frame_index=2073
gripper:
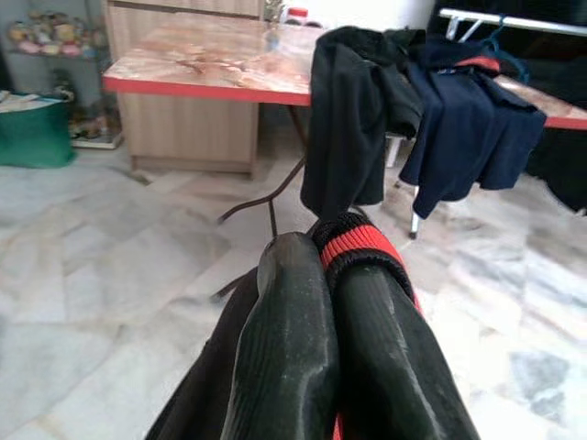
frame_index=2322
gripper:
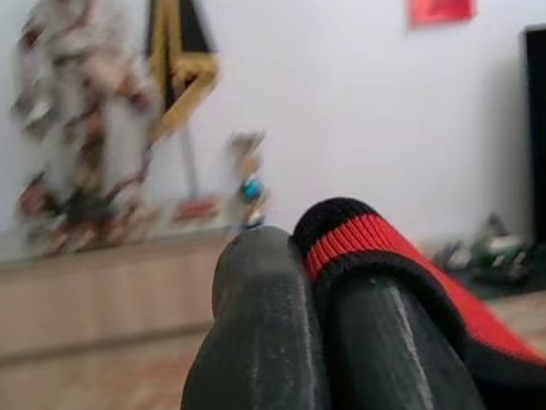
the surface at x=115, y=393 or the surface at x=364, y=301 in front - the surface at x=364, y=301
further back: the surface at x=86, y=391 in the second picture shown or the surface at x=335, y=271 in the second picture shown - the surface at x=86, y=391 in the second picture shown
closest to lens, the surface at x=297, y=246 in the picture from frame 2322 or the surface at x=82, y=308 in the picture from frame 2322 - the surface at x=297, y=246 in the picture from frame 2322
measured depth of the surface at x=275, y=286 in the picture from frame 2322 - 7.2 centimetres
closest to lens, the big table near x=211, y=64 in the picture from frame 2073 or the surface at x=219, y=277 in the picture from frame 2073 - the big table near x=211, y=64 in the picture from frame 2073
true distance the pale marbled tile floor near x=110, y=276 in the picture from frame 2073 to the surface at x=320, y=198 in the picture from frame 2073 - 83.7 centimetres
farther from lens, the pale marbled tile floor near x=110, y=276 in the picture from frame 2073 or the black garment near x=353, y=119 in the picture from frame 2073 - the pale marbled tile floor
